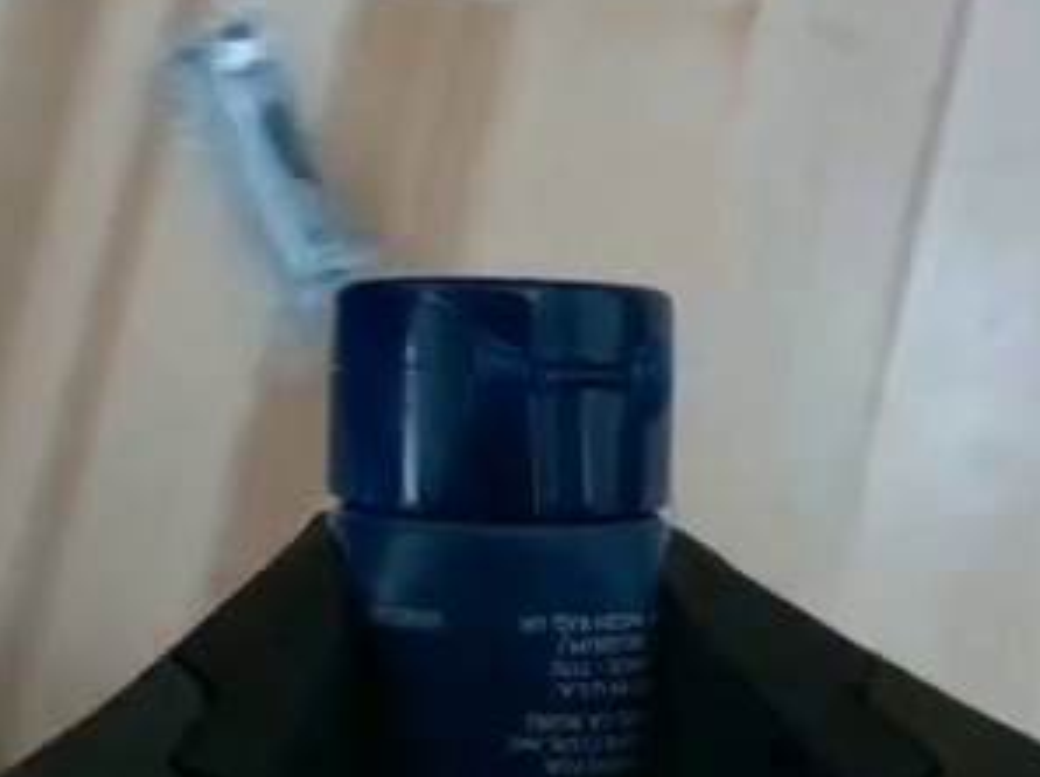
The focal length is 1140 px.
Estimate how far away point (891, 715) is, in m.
0.07
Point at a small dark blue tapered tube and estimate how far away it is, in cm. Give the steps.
Location: (498, 376)
Endpoints: (369, 635), (649, 635)
Apparent size = 649 - 369 = 280 px
True size ≈ 2.1 cm
Depth = focal length · true size / apparent size = 1140 · 2.1 / 280 = 8.6 cm
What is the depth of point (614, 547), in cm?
8.5
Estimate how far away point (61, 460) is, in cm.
26.9
